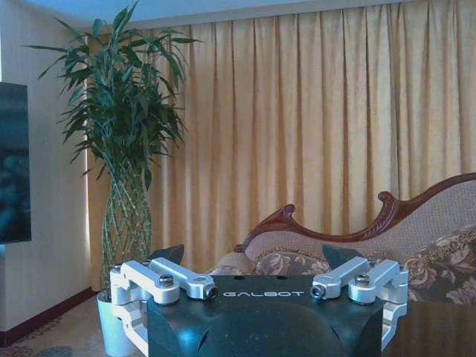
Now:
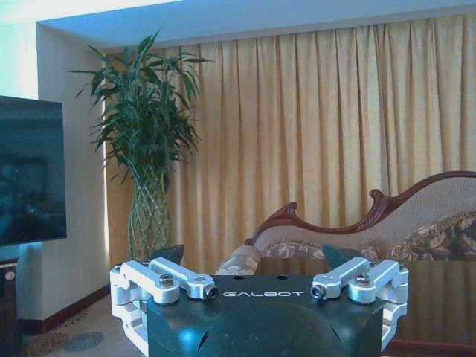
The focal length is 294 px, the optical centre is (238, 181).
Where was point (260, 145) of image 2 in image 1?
[256, 139]
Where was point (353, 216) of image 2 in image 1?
[358, 222]
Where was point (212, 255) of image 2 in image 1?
[202, 260]
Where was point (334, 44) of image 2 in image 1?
[341, 26]
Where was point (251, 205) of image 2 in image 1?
[244, 205]
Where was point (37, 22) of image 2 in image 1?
out of view
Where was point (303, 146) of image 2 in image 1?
[303, 140]
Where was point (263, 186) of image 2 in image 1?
[258, 184]
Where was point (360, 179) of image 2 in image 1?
[366, 180]
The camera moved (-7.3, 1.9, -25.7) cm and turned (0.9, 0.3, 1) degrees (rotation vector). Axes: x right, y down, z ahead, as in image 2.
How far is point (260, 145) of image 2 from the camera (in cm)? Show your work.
Same point in image 1: (256, 139)
Lens distortion: small
Without the rotation = (256, 139) rotated by (-0.9, -0.3, -1) degrees = (254, 143)
Parallax in x = 254 - 260 = -6 px, too small to triangulate
Estimated depth: about 257.6 cm
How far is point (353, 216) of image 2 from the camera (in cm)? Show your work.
Same point in image 1: (358, 222)
Lens distortion: small
Without the rotation = (358, 222) rotated by (-0.9, -0.3, -1) degrees = (357, 225)
Parallax in y = 225 - 216 = 9 px, too small to triangulate
Estimated depth: about 241.4 cm
